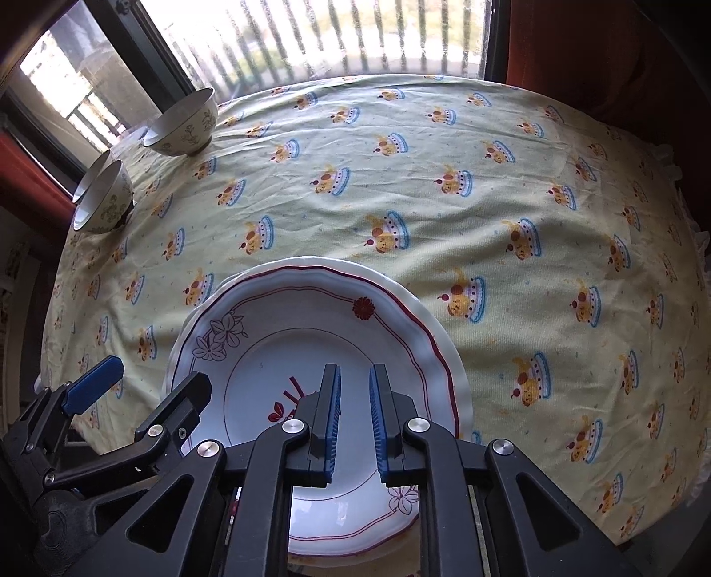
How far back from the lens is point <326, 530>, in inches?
4.7
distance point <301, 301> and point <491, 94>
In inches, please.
14.9
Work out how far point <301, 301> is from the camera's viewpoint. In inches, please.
6.3
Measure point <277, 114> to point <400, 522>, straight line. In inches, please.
17.5
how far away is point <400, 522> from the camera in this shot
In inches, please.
4.3
